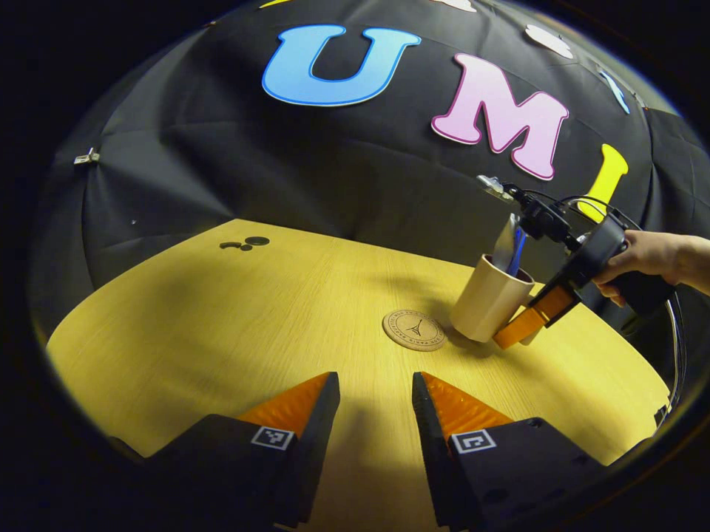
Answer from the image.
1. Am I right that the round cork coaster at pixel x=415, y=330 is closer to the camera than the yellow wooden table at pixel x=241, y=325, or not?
no
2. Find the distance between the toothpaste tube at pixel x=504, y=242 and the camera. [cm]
around 25.0 cm
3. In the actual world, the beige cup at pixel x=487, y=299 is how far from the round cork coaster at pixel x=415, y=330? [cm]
around 10.6 cm
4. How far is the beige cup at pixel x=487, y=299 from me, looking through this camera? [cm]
around 24.3 cm
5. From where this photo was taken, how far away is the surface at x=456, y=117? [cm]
around 37.0 cm
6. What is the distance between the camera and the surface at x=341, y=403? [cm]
around 17.4 cm
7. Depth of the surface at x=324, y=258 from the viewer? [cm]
around 46.6 cm
